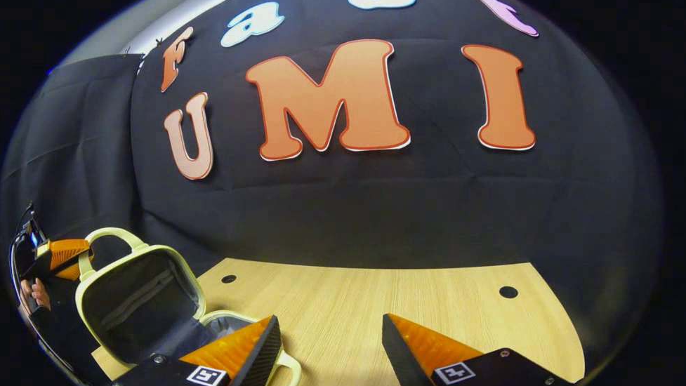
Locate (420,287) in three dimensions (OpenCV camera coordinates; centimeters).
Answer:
(20.0, 25.9, 49.2)

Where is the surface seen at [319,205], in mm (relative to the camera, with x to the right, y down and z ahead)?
(-57, 36, 556)

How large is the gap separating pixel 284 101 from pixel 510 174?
1.790 feet

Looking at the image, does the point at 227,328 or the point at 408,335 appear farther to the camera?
the point at 227,328

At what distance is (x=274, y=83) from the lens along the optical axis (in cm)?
46.7

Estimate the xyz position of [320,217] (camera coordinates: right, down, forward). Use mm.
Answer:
(-57, 70, 568)

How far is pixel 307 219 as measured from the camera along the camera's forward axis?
22.88 inches

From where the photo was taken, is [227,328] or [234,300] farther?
[234,300]

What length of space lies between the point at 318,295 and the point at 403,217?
0.31 m

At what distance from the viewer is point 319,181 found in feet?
1.74

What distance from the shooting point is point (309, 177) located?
20.96 inches

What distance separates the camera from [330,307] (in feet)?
1.51

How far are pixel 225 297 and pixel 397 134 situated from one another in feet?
2.12

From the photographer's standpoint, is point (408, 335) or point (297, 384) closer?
point (408, 335)

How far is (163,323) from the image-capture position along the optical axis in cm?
25.3

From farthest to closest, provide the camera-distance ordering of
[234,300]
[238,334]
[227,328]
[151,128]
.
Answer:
[151,128] > [234,300] > [227,328] > [238,334]

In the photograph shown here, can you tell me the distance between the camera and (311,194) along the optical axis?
0.55 metres

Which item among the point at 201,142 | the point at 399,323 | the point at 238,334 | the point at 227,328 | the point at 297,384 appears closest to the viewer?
the point at 238,334

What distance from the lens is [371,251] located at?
1.890 ft

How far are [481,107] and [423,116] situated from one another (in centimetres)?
13.9

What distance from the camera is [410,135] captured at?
441 millimetres

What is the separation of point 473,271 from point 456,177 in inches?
12.12

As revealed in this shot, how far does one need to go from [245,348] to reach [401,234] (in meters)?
0.49
